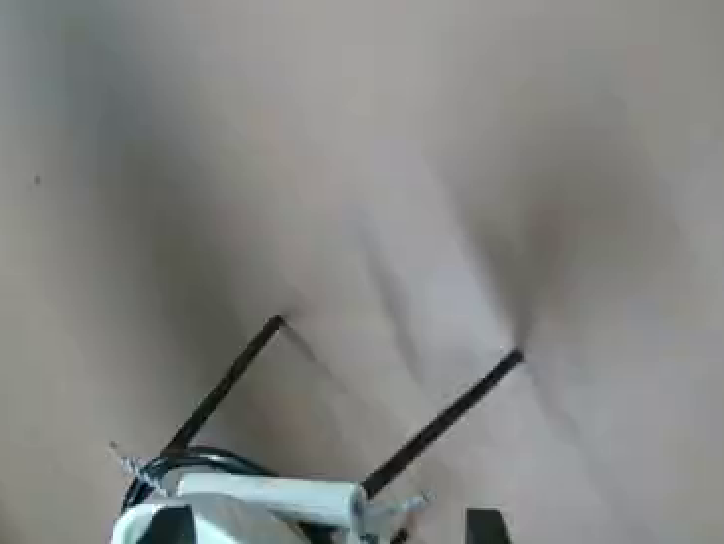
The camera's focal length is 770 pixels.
the tripod at pixel 430,432 depth from viewpoint ... 27.9 cm.
point 163,153 behind point 643,204 (depth) ... 8.5 cm.
viewer distance to point 206,84 ... 33.3 cm.
measured depth of point 309,52 ... 30.8 cm.
depth excess of point 34,175 over point 622,422 ... 9.9 cm.
range the tripod at pixel 430,432 to point 622,422 ... 7.6 cm.
